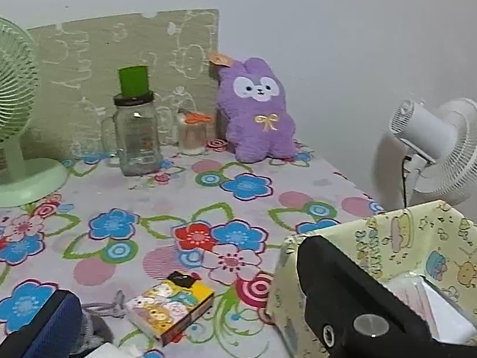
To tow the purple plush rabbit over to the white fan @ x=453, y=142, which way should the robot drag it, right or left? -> right
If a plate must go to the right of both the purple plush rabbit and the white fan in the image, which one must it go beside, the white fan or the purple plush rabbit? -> the white fan
